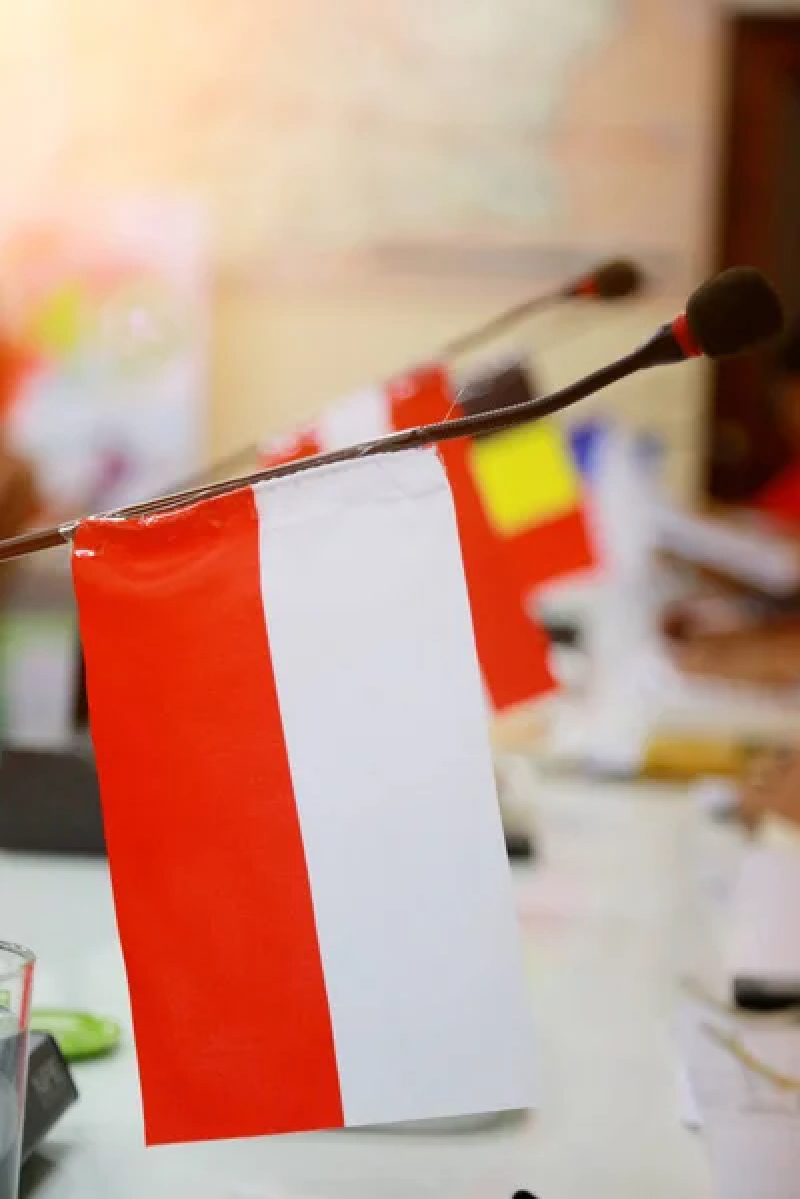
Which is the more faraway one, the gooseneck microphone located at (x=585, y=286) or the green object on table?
the gooseneck microphone

